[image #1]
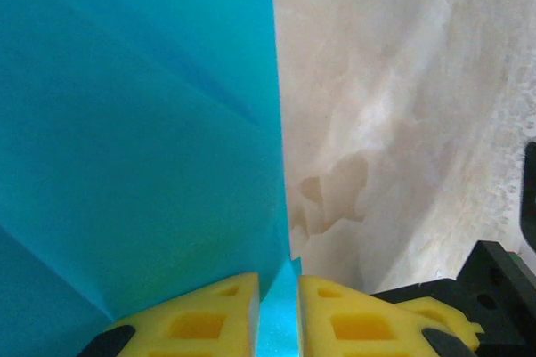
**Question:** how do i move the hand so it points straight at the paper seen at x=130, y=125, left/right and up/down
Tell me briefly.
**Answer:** Shift it 2.6 cm left and 5.1 cm up.

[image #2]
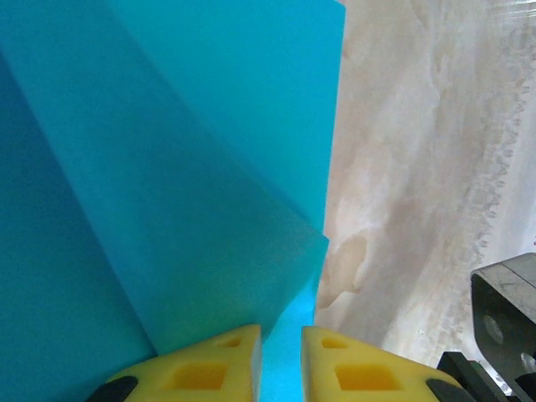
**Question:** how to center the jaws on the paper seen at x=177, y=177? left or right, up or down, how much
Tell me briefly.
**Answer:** 1.9 cm left and 5.0 cm up to line up with the paper seen at x=177, y=177.

